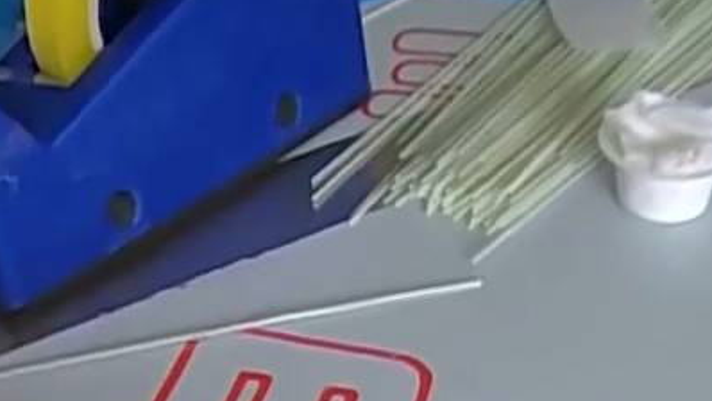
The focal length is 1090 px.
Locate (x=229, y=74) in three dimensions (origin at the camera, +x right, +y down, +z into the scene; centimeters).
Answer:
(-5.2, -5.2, 44.5)

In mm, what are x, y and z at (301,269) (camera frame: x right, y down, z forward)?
(-21, 27, 426)

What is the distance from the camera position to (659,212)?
1.430 ft

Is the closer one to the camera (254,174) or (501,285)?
(501,285)

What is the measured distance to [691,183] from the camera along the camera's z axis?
434 mm

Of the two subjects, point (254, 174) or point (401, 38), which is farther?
point (401, 38)

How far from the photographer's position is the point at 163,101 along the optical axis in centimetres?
42.3

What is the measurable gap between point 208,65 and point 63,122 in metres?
0.066

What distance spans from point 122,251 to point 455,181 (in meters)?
0.139

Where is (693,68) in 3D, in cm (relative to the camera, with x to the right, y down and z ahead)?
(16.2, -6.3, 52.3)

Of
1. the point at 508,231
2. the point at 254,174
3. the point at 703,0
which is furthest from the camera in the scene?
the point at 703,0

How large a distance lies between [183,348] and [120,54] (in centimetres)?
11.1

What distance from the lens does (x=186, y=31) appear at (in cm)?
41.9

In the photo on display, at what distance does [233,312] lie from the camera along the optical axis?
1.344 feet

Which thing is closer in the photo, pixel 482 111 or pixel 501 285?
pixel 501 285

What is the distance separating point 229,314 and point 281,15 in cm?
12.8

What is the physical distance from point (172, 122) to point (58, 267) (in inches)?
2.84

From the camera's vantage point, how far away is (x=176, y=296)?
418mm

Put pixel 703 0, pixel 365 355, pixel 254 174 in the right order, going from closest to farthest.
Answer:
pixel 365 355 → pixel 254 174 → pixel 703 0

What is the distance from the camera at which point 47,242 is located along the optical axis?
0.415 m

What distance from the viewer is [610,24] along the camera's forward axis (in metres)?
0.548

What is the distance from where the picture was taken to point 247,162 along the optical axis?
1.557ft

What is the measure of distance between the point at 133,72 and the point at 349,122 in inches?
5.07
